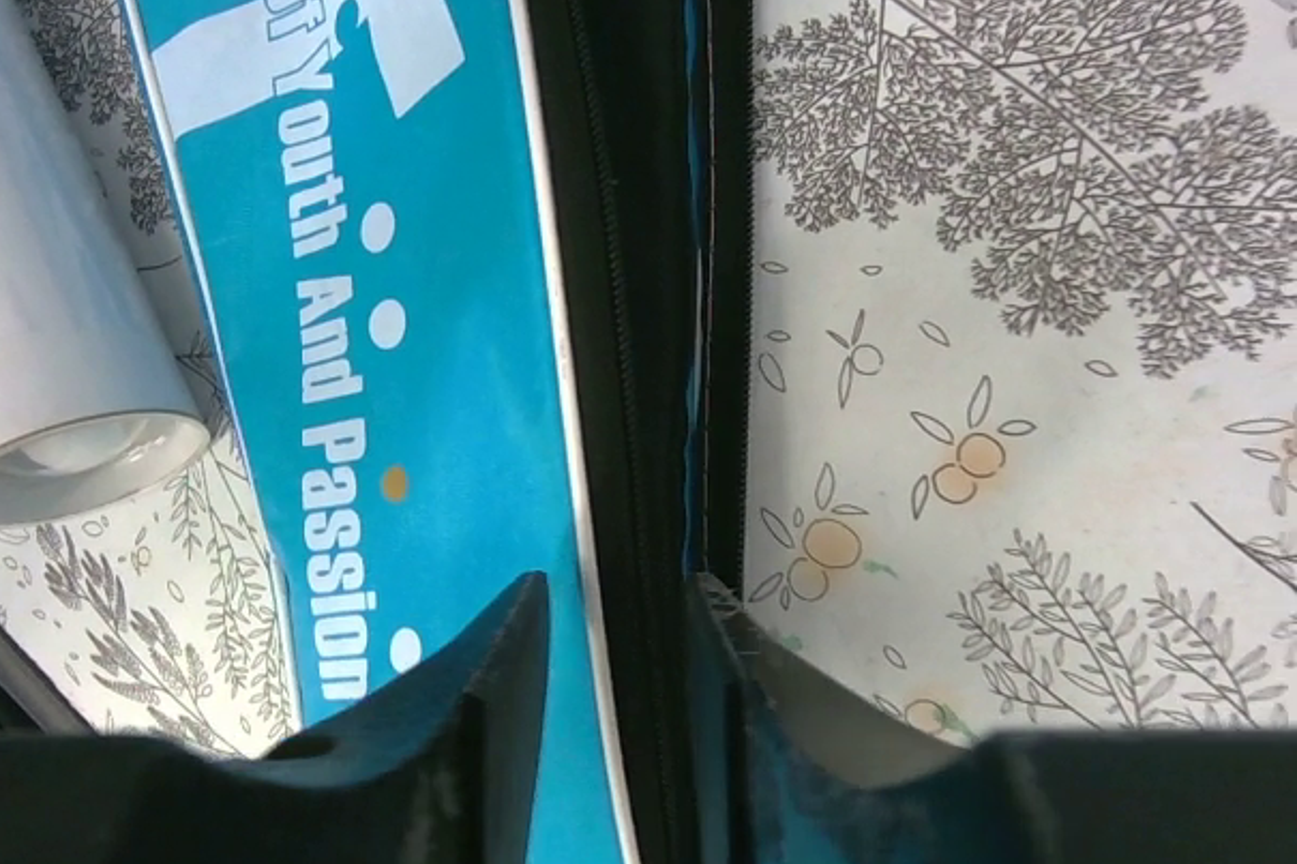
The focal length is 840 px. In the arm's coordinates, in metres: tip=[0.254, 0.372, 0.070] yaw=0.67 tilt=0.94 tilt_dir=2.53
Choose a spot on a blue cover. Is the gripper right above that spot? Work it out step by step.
Blue cover: pixel (341, 103)
Spot straight below the gripper: (634, 591)
Gap right in the image ≈ -0.073 m
Gap up in the image ≈ 0.110 m
Image right, in the arm's axes = (cos(yaw), sin(yaw)) = (cos(0.67), sin(0.67)) = (0.784, 0.621)
Image up, in the arm's axes = (-sin(yaw), cos(yaw)) = (-0.621, 0.784)
Move = gap right × image right + gap up × image up = -0.073 × (0.784, 0.621) + 0.110 × (-0.621, 0.784) = (-0.126, 0.041) m
Goal = tip + move = (0.254, 0.372) + (-0.126, 0.041) = (0.128, 0.413) m
Length of the move = √((-0.126)² + 0.041²) = 0.133 m
Lined up (within 0.02 m)? 0.133 ≥ 0.02, so no
